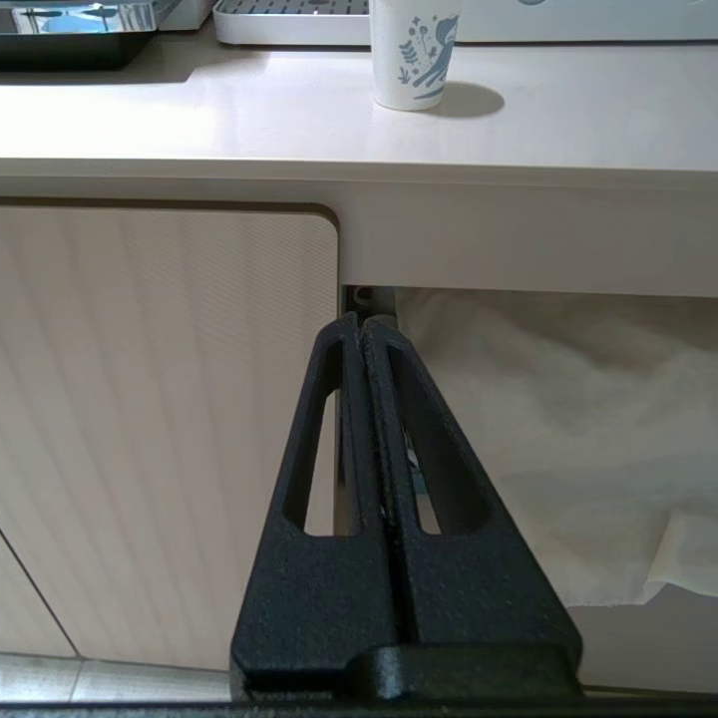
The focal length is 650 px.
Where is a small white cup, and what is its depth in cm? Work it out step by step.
Pixel: (404, 63)
Opposite edges: (372, 55), (451, 55)
Span in pixels = 451 - 372 = 79 px
Physical span: about 5.6 cm
Distance = focal length * physical span / span in pixels = 650 * 5.6 / 79 = 46.1 cm
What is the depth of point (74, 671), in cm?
105.0
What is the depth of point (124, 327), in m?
0.531
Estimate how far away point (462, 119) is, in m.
0.473
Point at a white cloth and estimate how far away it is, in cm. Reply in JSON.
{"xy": [705, 432], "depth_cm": 70.4}
